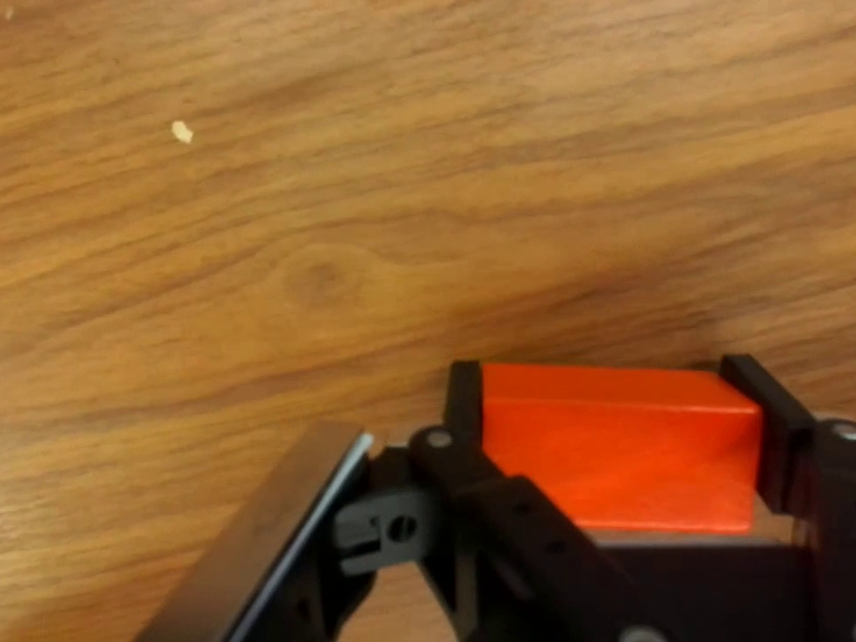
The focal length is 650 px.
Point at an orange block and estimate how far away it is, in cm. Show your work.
Location: (633, 442)
Edges: (617, 529), (622, 369)
Apparent size = sqrt((622 - 617)^2 + (529 - 369)^2) = 160 px
True size ≈ 3.6 cm
Depth = focal length * true size / apparent size = 650 * 3.6 / 160 = 14.6 cm
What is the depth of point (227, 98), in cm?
16.3
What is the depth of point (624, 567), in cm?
8.9
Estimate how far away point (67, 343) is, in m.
0.179
